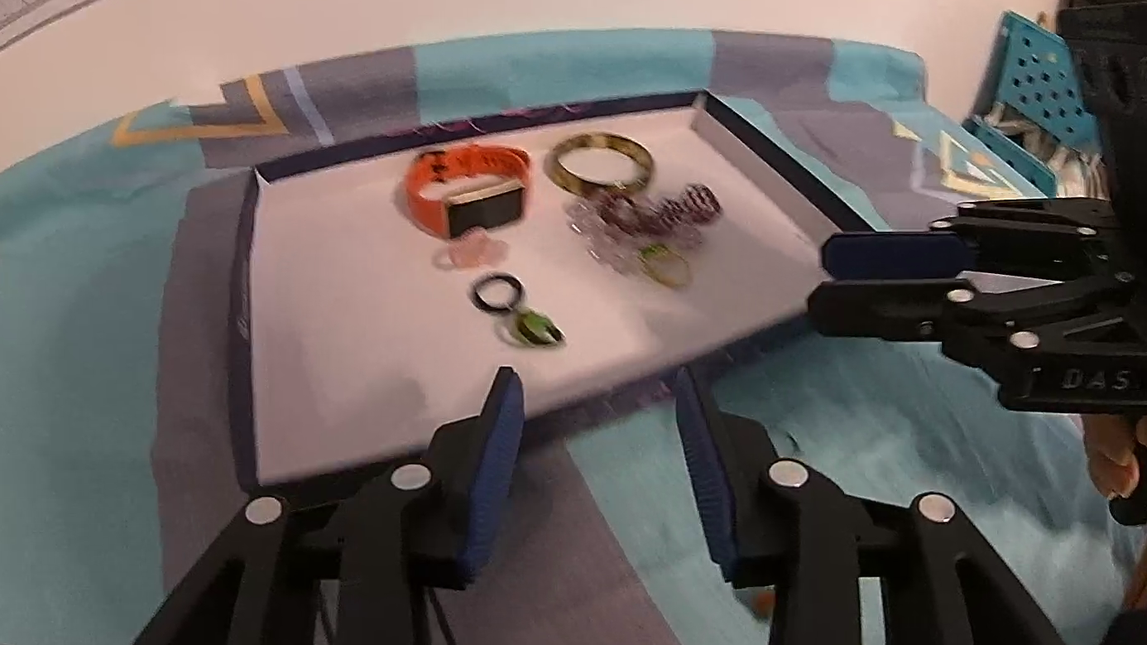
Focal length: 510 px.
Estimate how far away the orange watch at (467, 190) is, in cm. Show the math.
Actual size: about 6.1 cm
Edges: (406, 200), (527, 181)
Size in pixels = sqrt((527 - 406)^2 + (200 - 181)^2) = 122 px
Distance = focal length * actual size / size in pixels = 510 * 6.1 / 122 = 25.5 cm
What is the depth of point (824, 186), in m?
0.269
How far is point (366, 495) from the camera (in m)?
0.071
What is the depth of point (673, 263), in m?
0.250
